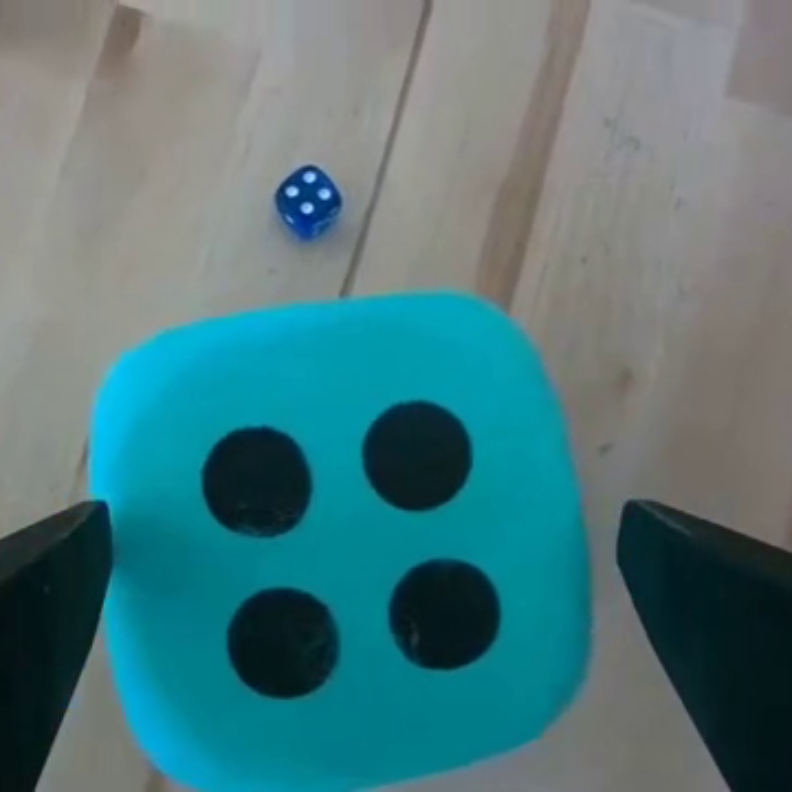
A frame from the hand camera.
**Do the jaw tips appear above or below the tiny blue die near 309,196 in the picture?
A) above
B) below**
B)

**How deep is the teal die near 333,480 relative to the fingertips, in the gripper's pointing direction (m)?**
0.007 m

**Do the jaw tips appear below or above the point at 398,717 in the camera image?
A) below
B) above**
B)

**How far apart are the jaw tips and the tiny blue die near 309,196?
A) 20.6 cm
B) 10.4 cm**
B)

